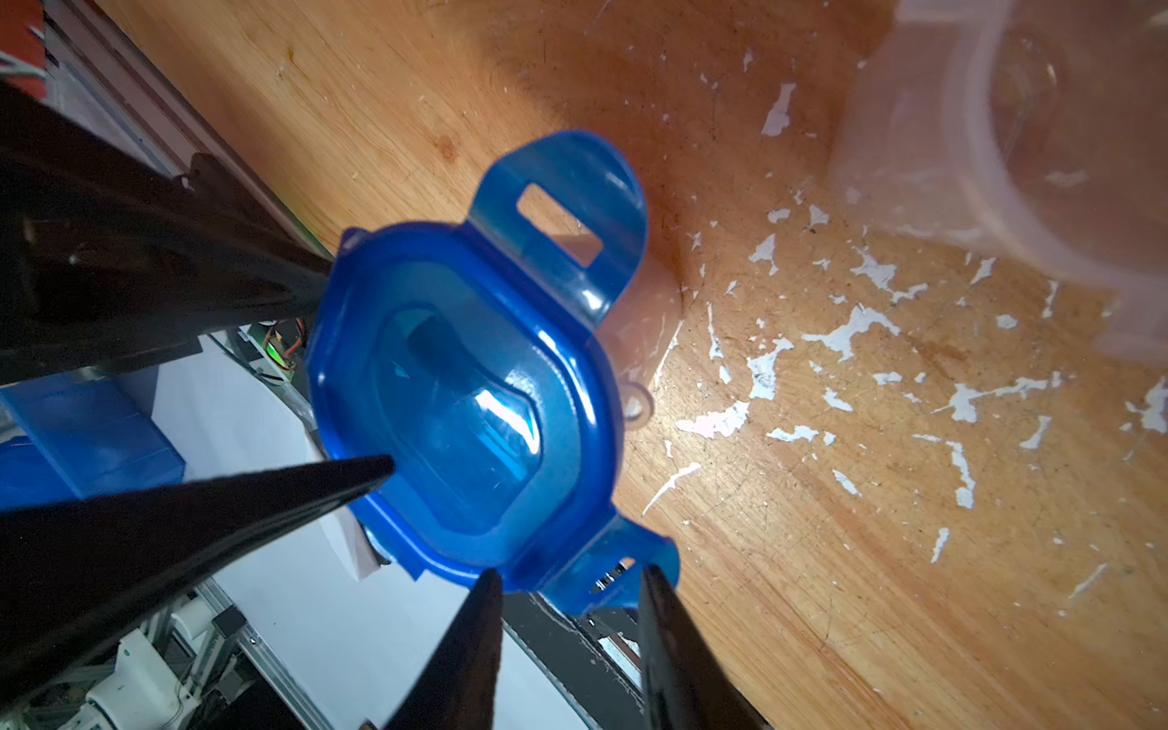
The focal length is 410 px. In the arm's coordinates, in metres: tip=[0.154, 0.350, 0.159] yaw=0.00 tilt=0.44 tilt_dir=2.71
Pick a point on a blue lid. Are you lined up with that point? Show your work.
Blue lid: at (460, 371)
Where the gripper would land: (584, 570)
Offset right in the image ≈ -0.031 m
Offset up in the image ≈ 0.044 m
Image right, in the arm's axes = (cos(yaw), sin(yaw)) = (cos(0.00), sin(0.00)) = (1.000, 0.000)
Image up, in the arm's axes = (-sin(yaw), cos(yaw)) = (0.000, 1.000)
Move = offset right * image right + offset up * image up = -0.031 * (1.000, 0.000) + 0.044 * (0.000, 1.000) = (-0.031, 0.044) m
New position = tip + move = (0.154, 0.350) + (-0.031, 0.044) = (0.123, 0.394) m
Distance to move = sqrt((-0.031)^2 + 0.044^2) = 0.054 m
Lined up (within 0.02 m)? 0.054 >= 0.02, so no
